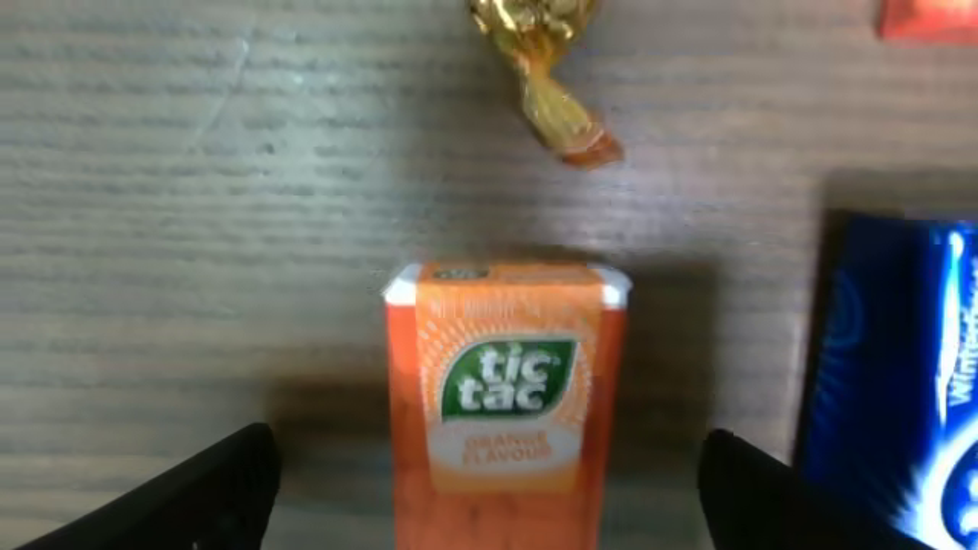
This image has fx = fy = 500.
- How far are the tips of the gripper jaws from the gold candy?
- About 3 inches
- From what the wrist cam shows, up or down to be dead-on the blue-wrapped candy bar?
- Up
- Should the jaws be shifted right to match up with the blue-wrapped candy bar?
- Yes
